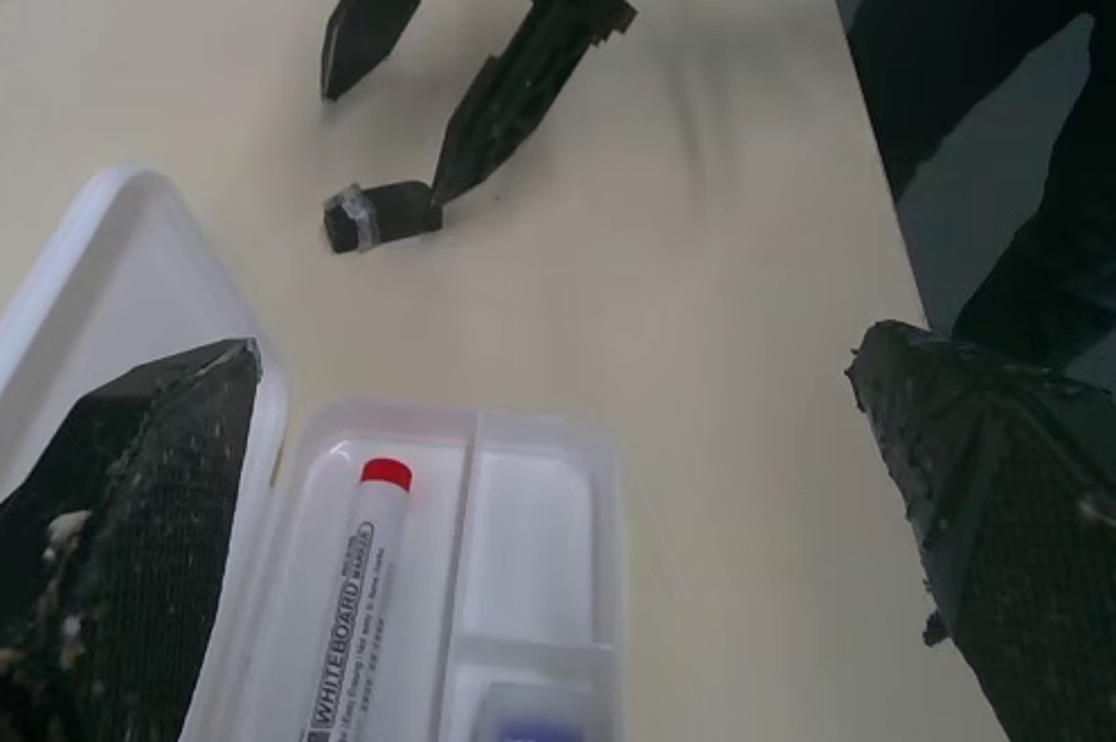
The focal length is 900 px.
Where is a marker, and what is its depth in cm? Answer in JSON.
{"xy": [334, 734], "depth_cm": 19.6}
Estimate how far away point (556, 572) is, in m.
0.22
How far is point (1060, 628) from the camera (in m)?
0.07
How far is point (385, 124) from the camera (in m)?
0.35
